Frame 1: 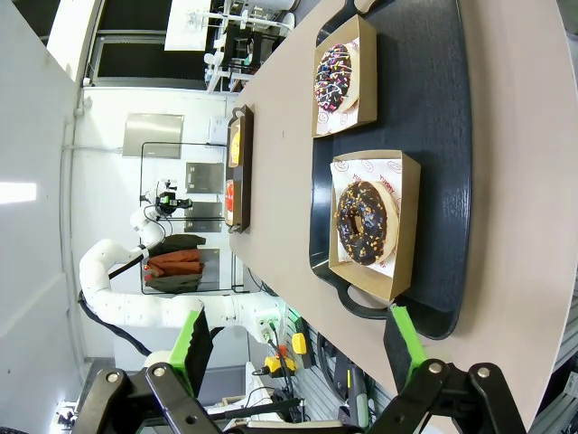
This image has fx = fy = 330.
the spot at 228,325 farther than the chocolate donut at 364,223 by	0.73 m
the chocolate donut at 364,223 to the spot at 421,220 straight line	0.06 m
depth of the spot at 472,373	0.09 m
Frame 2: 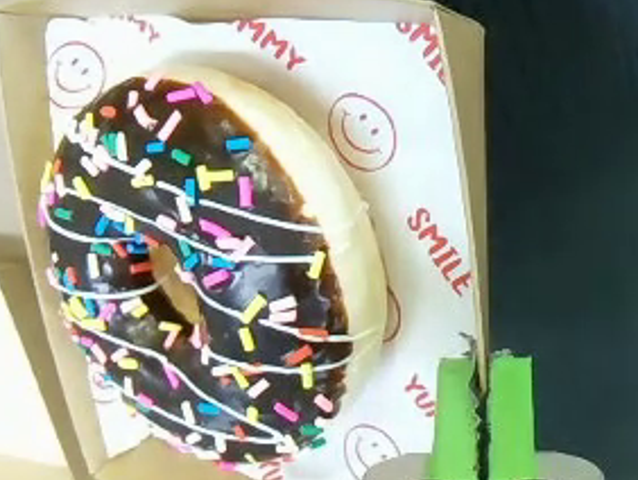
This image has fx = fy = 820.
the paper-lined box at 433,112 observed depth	0.15 m
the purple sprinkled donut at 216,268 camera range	0.17 m
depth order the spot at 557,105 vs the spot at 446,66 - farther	the spot at 557,105
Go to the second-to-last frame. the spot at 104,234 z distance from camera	3.85 m
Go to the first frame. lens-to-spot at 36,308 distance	2.56 m
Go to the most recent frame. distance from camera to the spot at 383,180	0.16 m
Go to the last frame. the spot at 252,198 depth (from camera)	0.16 m
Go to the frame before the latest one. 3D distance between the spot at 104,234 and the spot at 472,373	4.52 m
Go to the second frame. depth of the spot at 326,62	0.15 m
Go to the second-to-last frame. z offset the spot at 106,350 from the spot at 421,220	3.73 m
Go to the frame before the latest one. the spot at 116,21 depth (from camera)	3.49 m
